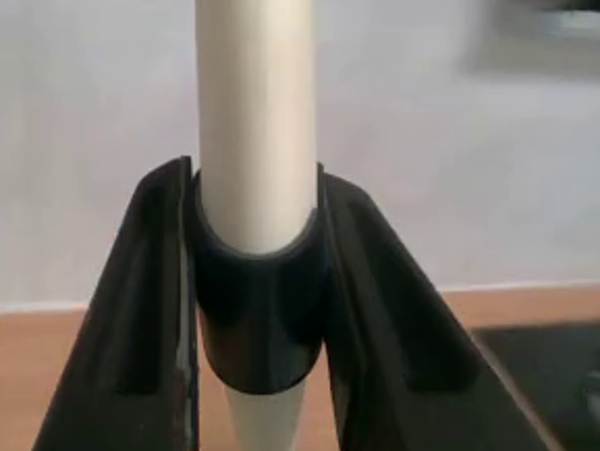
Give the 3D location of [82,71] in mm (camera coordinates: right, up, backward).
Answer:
(-197, 140, -594)

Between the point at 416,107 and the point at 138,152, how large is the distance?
30.0cm

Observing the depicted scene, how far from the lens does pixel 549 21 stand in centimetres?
67.9

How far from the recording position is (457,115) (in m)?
0.774

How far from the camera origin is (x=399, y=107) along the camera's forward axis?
0.741 m

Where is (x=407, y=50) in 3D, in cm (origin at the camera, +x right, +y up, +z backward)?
(10.6, 17.5, -70.2)

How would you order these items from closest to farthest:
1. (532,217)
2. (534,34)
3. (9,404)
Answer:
1. (9,404)
2. (534,34)
3. (532,217)

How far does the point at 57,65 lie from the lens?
1.909ft

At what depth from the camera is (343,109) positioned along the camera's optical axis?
717mm

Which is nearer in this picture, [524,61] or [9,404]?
[9,404]

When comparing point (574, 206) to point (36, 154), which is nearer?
point (36, 154)

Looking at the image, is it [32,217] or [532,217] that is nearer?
[32,217]

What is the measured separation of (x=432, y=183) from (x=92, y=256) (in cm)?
40.2

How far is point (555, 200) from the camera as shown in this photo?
0.917 m

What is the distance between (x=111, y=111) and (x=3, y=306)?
0.254 meters

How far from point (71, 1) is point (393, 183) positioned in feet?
1.357

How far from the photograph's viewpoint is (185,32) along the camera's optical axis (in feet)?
1.990

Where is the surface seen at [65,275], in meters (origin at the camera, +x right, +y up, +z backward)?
(-0.260, -0.055, -0.727)

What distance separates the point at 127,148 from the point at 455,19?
0.350 meters

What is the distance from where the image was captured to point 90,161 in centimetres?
65.0

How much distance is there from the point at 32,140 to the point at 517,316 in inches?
26.09

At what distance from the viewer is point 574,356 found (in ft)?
2.983

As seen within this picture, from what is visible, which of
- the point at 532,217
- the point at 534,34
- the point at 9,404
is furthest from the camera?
the point at 532,217
